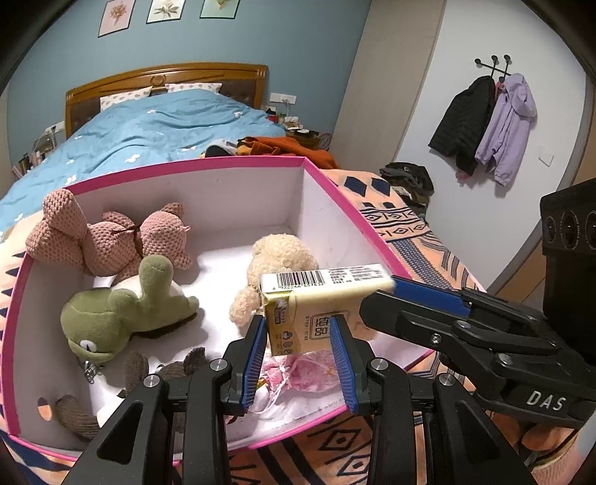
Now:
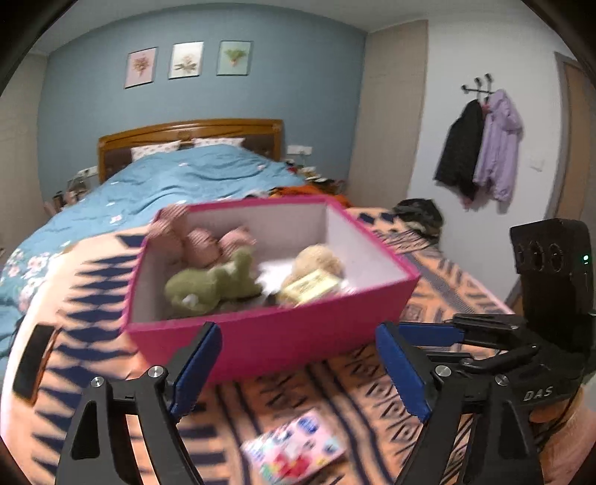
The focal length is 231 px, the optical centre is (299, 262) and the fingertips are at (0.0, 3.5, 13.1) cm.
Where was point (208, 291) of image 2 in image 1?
[108, 331]
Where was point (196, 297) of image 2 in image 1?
[94, 341]
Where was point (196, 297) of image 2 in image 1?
[94, 340]
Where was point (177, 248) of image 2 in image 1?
[72, 252]
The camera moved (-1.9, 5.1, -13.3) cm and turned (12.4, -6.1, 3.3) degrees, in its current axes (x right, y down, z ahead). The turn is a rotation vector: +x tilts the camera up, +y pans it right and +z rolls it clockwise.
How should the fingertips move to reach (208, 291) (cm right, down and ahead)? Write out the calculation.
In image 1: (108, 331)
Lens distortion: too large to triangulate
Depth by eye ~ 25.6 cm
Right of the camera ~ -10.8 cm
Down from the camera ~ 3.5 cm
From the fingertips = (right, down, depth) - fingertips = (-10.8, 3.5, 25.6) - (0.0, 3.5, 13.1) = (-10.8, 0.0, 12.5) cm
Between the fingers? no
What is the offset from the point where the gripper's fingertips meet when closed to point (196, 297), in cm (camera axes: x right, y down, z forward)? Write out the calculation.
In image 1: (94, 341)
Lens distortion: too large to triangulate
Depth by eye ~ 24.6 cm
Right of the camera ~ -12.0 cm
Down from the camera ~ 4.1 cm
From the fingertips = (right, down, depth) - fingertips = (-12.0, 4.1, 24.6) - (0.0, 3.5, 13.1) = (-12.0, 0.6, 11.5) cm
Between the fingers? no
